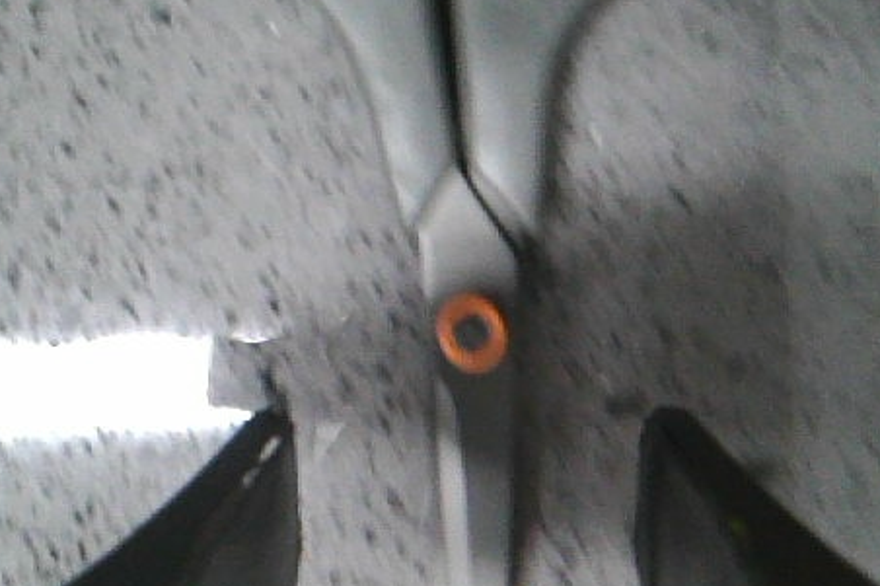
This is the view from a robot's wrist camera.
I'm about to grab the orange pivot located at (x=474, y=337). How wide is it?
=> 11 millimeters.
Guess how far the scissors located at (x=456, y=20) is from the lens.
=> 149 millimeters.
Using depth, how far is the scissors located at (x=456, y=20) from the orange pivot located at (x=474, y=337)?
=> 50 millimeters.
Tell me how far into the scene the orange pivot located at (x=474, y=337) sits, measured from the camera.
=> 151 millimeters.
